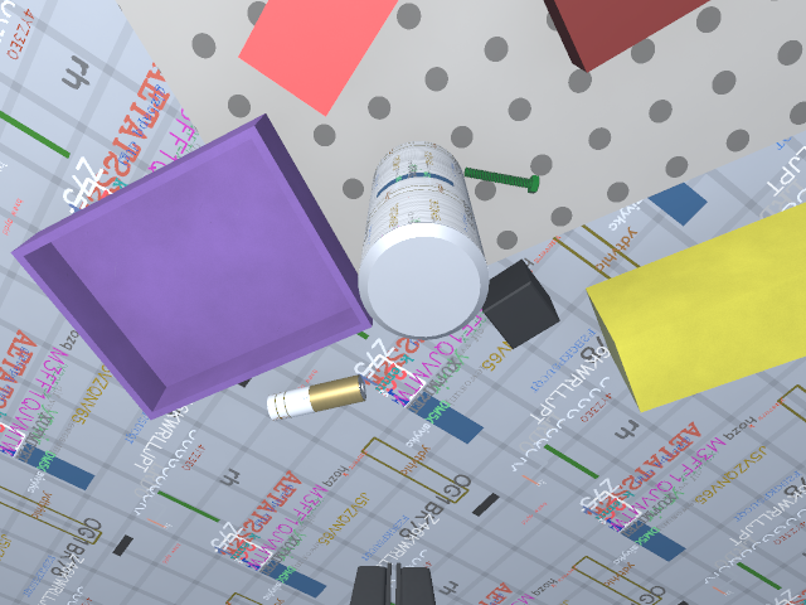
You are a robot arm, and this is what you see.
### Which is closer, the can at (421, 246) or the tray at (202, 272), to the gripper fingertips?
It's the can.

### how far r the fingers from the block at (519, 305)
I estimate 272 millimetres.

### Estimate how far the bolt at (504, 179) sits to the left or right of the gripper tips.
My estimate is 57 millimetres right.

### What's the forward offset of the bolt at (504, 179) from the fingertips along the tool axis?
It's 278 millimetres.

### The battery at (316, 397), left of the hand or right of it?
Looks like left.

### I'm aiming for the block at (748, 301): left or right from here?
right

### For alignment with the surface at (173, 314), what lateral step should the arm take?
It comes to 148 millimetres left.

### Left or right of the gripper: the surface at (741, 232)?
Going by the photo, right.

